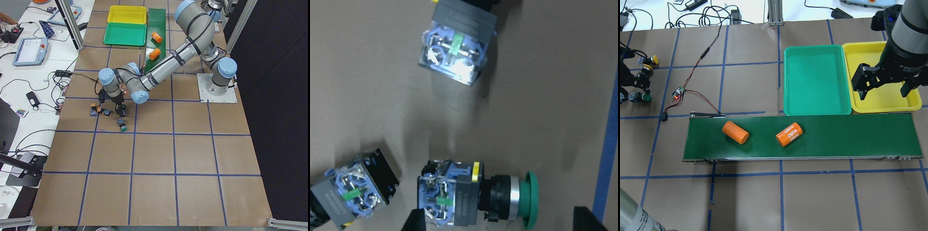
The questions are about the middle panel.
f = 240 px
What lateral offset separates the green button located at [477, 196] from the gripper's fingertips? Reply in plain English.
The horizontal offset in the image from the tool tip to the green button located at [477, 196] is 1.3 cm to the left.
